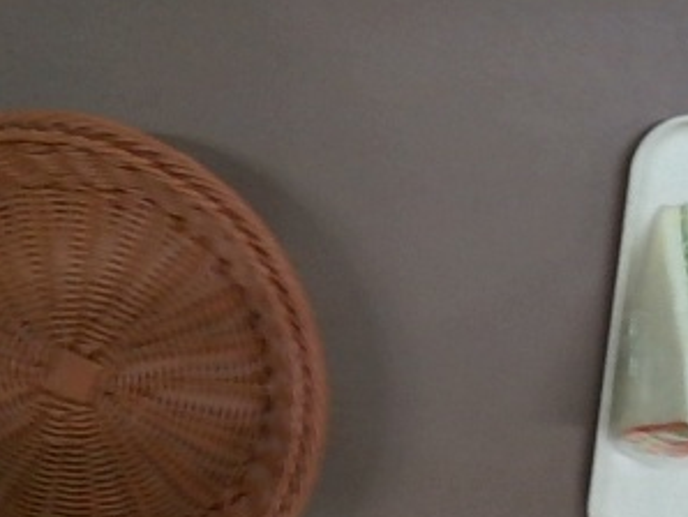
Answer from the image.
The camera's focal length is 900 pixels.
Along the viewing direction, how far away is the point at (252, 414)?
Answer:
52.8 cm
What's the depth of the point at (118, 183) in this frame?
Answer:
50.8 cm
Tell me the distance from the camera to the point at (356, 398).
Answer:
53.7 cm
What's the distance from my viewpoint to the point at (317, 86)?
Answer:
52.1 cm
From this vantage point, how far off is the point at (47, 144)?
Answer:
48.3 cm
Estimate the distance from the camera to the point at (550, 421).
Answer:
52.9 cm
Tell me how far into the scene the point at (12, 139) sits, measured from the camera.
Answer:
47.8 cm
